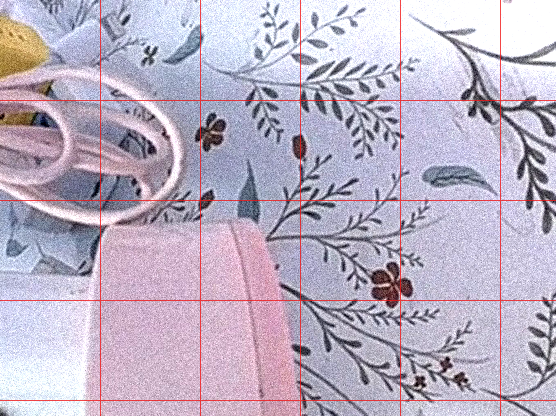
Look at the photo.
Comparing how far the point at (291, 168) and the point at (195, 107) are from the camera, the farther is the point at (195, 107).
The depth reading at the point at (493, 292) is 15 centimeters.
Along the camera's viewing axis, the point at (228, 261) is 9 centimeters out.
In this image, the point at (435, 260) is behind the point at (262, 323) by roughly 9 centimeters.
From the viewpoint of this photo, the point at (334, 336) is 18 centimeters away.
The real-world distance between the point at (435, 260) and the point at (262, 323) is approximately 10 centimeters.
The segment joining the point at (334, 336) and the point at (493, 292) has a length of 6 centimeters.
